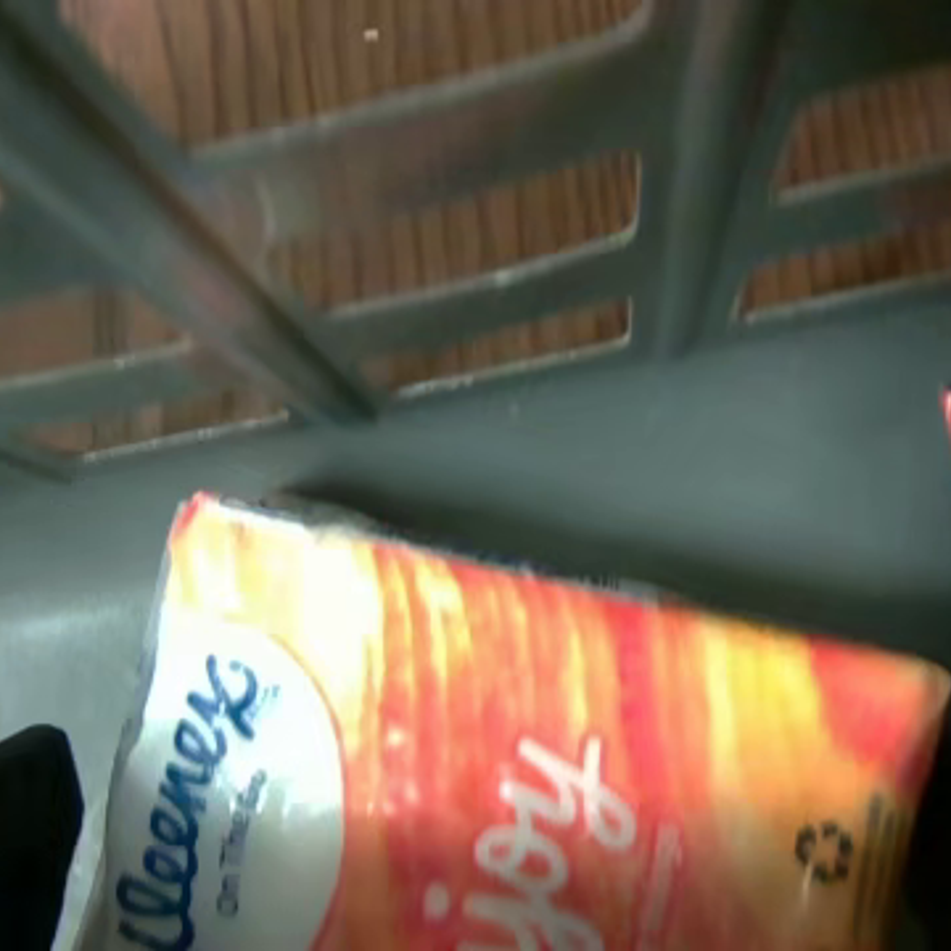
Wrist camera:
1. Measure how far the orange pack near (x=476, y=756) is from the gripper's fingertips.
about 2.3 cm
